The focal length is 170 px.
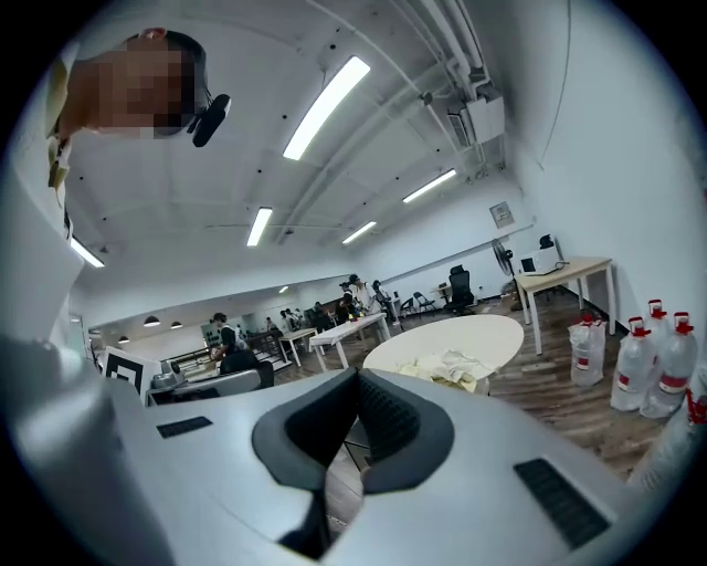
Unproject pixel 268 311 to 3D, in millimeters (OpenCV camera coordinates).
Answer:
(-3482, 878, 6257)

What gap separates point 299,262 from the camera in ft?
19.682

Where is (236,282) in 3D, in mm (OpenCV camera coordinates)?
(-3491, -209, 4312)

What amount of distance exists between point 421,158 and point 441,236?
2571 mm

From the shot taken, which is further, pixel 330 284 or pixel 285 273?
pixel 330 284

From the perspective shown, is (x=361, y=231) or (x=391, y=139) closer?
(x=391, y=139)

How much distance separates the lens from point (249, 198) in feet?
10.469

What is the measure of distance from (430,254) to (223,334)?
240.46 inches

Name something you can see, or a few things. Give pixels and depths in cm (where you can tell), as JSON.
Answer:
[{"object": "table", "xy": [486, 331], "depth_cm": 97.0}, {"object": "clothes", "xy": [449, 366]}]

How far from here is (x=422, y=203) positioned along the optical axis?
5.093 m

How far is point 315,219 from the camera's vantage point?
4.911 metres

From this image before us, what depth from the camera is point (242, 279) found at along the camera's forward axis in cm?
444.4

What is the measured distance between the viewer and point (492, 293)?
168.48 inches

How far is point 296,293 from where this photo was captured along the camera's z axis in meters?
7.184

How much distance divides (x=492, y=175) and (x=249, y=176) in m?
6.260

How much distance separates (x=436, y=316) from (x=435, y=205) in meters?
3.675

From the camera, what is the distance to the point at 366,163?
3139mm
